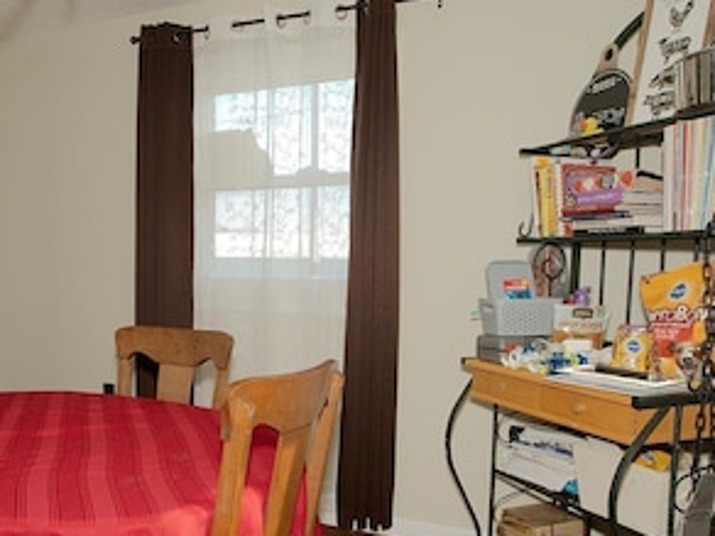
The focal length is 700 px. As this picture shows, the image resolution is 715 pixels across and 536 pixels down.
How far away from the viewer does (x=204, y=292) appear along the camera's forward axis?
10.3ft

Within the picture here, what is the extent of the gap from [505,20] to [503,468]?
5.56 ft

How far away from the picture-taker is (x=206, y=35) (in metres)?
3.16

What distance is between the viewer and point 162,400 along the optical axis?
2135 millimetres

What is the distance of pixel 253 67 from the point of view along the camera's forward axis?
307cm

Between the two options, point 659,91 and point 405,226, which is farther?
point 405,226

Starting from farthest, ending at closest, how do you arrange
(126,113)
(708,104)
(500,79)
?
1. (126,113)
2. (500,79)
3. (708,104)

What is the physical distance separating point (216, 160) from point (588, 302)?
165 centimetres

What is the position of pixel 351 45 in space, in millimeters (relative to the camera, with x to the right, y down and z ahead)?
(-40, -876, 2960)

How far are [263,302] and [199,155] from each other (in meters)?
0.72

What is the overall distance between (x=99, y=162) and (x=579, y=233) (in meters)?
2.30

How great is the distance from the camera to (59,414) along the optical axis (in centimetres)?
180

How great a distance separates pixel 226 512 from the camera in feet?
3.80

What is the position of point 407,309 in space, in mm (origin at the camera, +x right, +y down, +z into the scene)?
(199, 185, 2926)

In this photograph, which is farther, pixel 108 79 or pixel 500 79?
pixel 108 79

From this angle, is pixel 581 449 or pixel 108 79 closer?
pixel 581 449

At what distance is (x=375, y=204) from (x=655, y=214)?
1.04 m

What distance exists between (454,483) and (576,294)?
37.3 inches

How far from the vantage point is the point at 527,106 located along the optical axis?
2805 millimetres

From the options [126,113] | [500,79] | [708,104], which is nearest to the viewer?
[708,104]

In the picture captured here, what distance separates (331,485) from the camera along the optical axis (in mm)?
2970

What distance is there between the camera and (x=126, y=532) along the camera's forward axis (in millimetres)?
1101

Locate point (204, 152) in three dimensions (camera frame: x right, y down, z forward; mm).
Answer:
(-688, -496, 3129)
